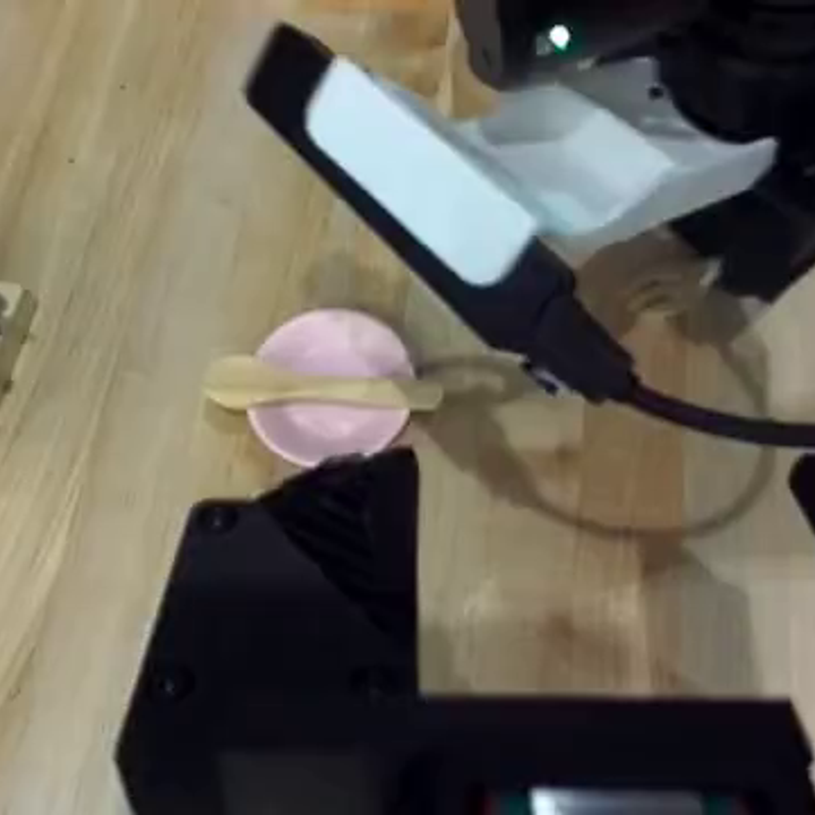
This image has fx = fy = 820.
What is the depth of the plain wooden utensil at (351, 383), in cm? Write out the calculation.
Actual size ≈ 10.7 cm
Endpoints: (207, 382), (440, 385)
Apparent size = sqrt((440 - 207)^2 + (385 - 382)^2) = 233 px
Depth = focal length * actual size / apparent size = 820 * 10.7 / 233 = 37.7 cm
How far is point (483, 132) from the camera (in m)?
0.238
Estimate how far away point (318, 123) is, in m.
0.228
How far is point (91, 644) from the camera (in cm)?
35.8
